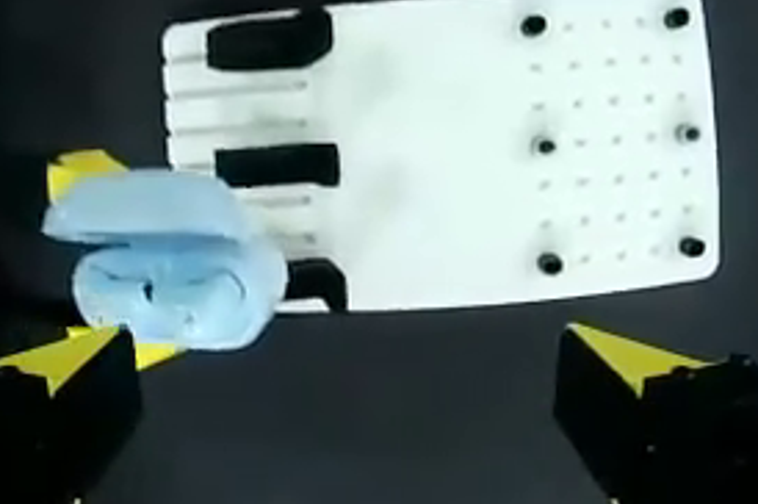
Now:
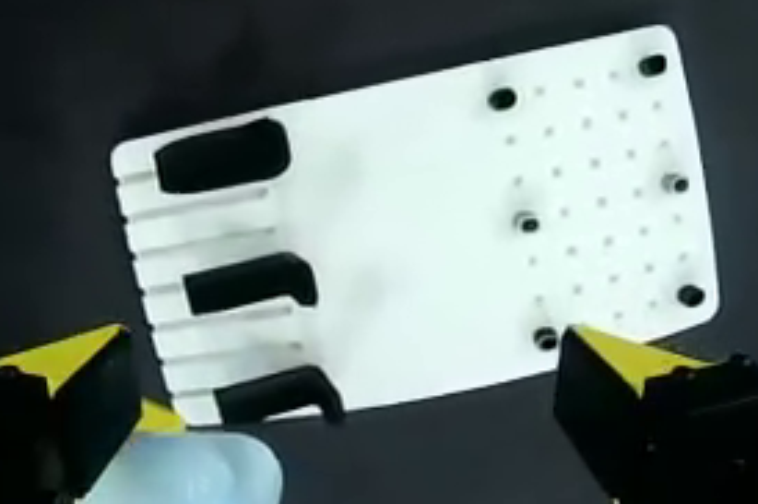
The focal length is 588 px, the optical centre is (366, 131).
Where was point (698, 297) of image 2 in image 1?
[699, 249]
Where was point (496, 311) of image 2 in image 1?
[504, 230]
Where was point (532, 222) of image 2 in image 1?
[548, 146]
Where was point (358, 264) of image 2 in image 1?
[381, 161]
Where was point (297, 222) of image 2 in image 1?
[329, 116]
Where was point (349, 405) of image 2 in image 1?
[354, 305]
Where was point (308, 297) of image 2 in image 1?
[330, 177]
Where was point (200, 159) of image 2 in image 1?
[248, 44]
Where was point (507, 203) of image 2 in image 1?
[527, 126]
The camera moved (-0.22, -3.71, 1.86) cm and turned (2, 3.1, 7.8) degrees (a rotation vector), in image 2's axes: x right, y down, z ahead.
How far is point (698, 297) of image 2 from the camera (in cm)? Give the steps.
Match in image 1: (699, 249)
Lens distortion: too large to triangulate
Depth ~ 25.5 cm
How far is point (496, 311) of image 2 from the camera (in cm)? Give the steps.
Match in image 1: (504, 230)
Lens distortion: too large to triangulate
Depth ~ 27.0 cm
